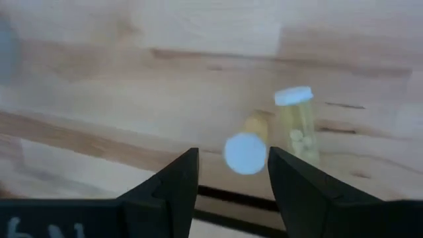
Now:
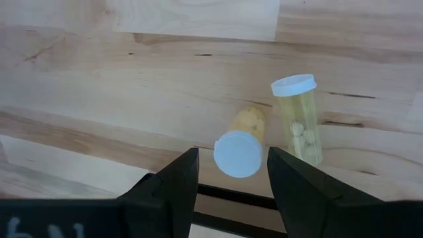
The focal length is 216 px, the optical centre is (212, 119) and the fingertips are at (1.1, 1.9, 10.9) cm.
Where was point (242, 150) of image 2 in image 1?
[249, 148]
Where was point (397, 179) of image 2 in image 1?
[388, 182]
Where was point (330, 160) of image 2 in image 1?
[326, 164]
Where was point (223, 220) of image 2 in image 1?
[228, 219]
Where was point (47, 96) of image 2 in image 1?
[68, 102]
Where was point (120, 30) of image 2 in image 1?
[143, 46]
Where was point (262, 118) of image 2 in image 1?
[266, 125]
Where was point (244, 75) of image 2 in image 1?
[250, 86]
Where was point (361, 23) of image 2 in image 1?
[352, 43]
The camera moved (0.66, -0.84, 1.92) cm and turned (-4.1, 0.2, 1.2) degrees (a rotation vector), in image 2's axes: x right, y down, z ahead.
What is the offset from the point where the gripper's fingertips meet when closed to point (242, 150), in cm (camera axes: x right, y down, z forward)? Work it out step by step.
Same point in image 1: (249, 148)
Lens distortion: small
Corrected for the turn = (249, 148) rotated by (4.1, -0.2, -1.2) degrees = (248, 132)
Shift in y = 132 - 150 = -18 px
Pixels from centre = 132 - 119 = 13 px
Depth = (focal length * move down - pixels from centre * move ahead) / shift = (216 * (-0.84) - 13 * 1.92) / (-18) = (-181.44 - 24.96) / (-18) = -206.4 / (-18) = 11.5 cm
Right of the camera = (x - centre x) * depth / focal length = (242 - 212) * 11.5 / 216 = 1.6 cm
Down from the camera = (y - centre y) * depth / focal length = (150 - 119) * 11.5 / 216 = 1.7 cm
Offset = (right, down, depth) - fingertips = (1.6, 1.7, 11.5) - (1.1, 1.9, 10.9) = (0.5, -0.2, 0.6) cm
Between the fingers? maybe
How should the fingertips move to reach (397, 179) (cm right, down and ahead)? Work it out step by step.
Same point in image 1: (388, 182)
Lens distortion: small
Corrected for the turn = (388, 182) rotated by (4.1, -0.2, -1.2) degrees = (385, 162)
Shift in y = 162 - 179 = -17 px
Pixels from centre = 162 - 119 = 43 px
Depth = (focal length * move down - pixels from centre * move ahead) / shift = (216 * (-0.84) - 43 * 1.92) / (-17) = (-181.44 - 82.56) / (-17) = -264 / (-17) = 15.5 cm
Right of the camera ~ 13.5 cm
Down from the camera ~ 4.4 cm
Offset = (right, down, depth) - fingertips = (13.5, 4.4, 15.5) - (1.1, 1.9, 10.9) = (12.4, 2.5, 4.6) cm
Between the fingers? no
